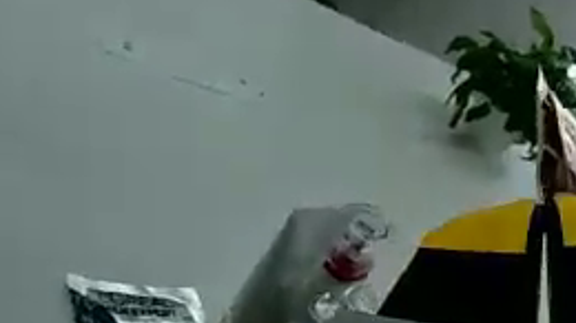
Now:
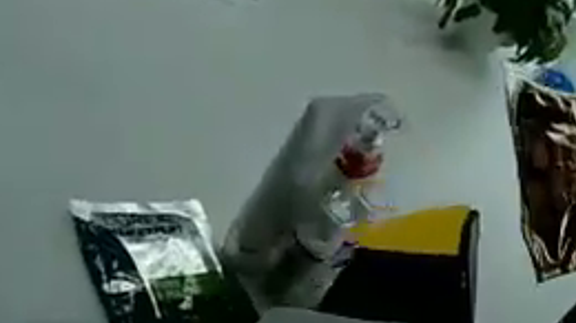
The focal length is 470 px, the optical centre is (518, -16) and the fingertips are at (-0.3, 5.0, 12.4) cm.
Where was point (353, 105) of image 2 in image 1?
[339, 215]
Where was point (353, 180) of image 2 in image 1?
[342, 283]
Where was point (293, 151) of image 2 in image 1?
[277, 258]
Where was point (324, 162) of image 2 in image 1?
[310, 268]
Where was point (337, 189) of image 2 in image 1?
[326, 292]
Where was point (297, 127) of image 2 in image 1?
[280, 237]
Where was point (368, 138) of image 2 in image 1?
[357, 245]
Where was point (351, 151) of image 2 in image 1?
[340, 256]
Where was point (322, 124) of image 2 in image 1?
[305, 235]
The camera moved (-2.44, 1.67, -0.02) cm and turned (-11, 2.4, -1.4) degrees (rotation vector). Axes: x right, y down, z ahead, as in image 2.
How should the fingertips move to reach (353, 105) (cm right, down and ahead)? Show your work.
Match in image 1: (339, 215)
Lens distortion: too large to triangulate
Estimated depth ≈ 26.1 cm
Right of the camera ≈ -9.9 cm
Down from the camera ≈ 7.2 cm
From the fingertips = (right, down, depth) − fingertips = (-9.9, 7.2, 26.1) − (-0.3, 5.0, 12.4) = (-9.6, 2.2, 13.7) cm
Between the fingers? no
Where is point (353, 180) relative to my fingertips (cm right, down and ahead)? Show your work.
Match in image 1: (342, 283)
Lens distortion: too large to triangulate
Estimated depth ≈ 28.9 cm
Right of the camera ≈ -11.4 cm
Down from the camera ≈ 13.5 cm
From the fingertips = (right, down, depth) − fingertips = (-11.4, 13.5, 28.9) − (-0.3, 5.0, 12.4) = (-11.1, 8.5, 16.5) cm
Between the fingers? no
